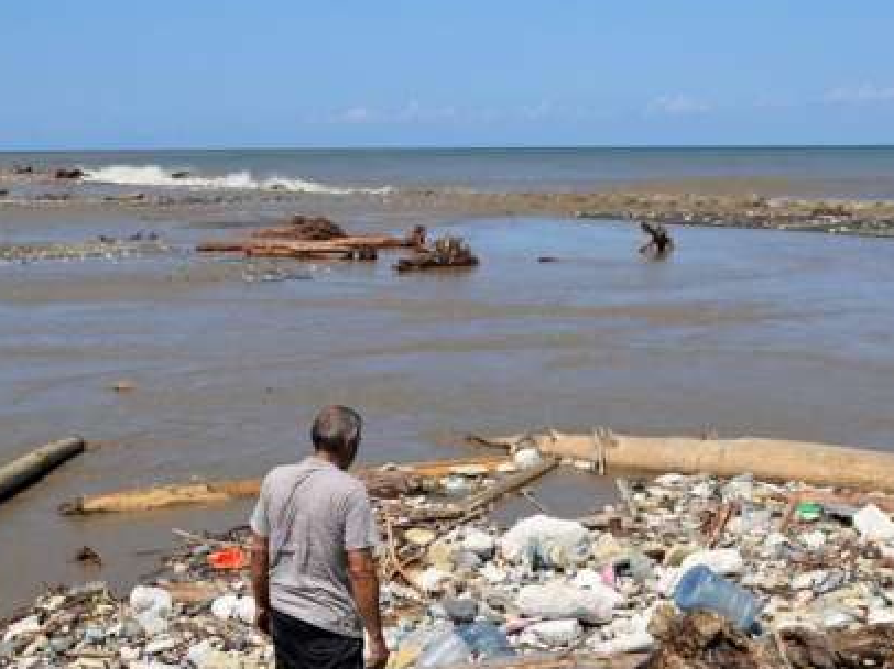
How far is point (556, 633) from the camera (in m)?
6.141
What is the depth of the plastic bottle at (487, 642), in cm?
585.9
